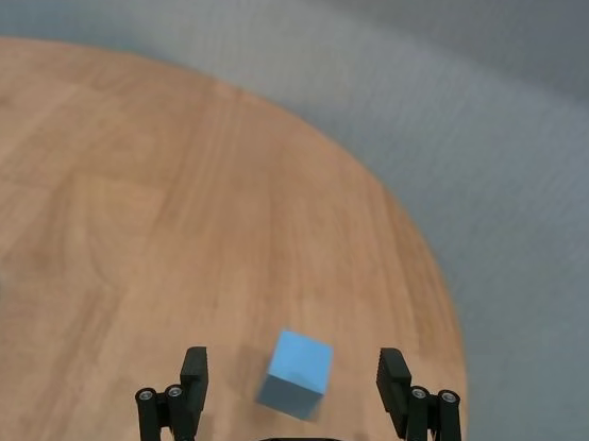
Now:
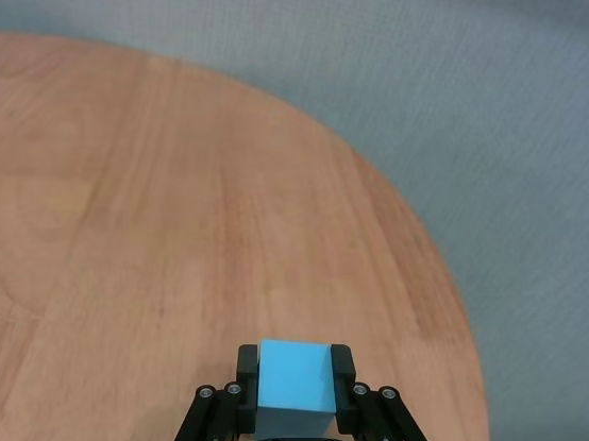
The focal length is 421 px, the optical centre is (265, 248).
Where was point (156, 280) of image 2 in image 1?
[212, 278]
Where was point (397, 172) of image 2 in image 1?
[421, 211]
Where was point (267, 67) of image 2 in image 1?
[317, 104]
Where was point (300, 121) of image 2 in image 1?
[341, 157]
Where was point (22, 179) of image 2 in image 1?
[110, 180]
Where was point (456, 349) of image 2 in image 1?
[449, 369]
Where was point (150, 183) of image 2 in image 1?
[211, 197]
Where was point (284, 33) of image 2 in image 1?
[337, 78]
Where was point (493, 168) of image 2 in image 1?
[510, 219]
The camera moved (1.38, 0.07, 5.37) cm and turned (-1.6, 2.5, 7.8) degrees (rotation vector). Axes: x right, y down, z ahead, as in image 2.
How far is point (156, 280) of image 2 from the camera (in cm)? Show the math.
Match in image 1: (212, 278)
Lens distortion: small
Corrected for the turn = (212, 278) rotated by (1.6, -2.5, -7.8) degrees = (197, 275)
Disparity in x = 197 - 156 = 41 px
Pixels from centre = 197 - 265 = -68 px
Depth = (focal length * move right - pixels from centre * move ahead) / disparity = (421 * 1.38 - (-68) * 5.37) / 41 = (580.98 - (-365.16)) / 41 = 946.14 / 41 = 23.1 cm
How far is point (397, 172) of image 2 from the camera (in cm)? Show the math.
Match in image 1: (421, 211)
Lens distortion: small
Corrected for the turn = (421, 211) rotated by (1.6, -2.5, -7.8) degrees = (394, 180)
Disparity in y = 180 - 172 = 8 px, too small to triangulate
Depth ≈ 48.5 cm
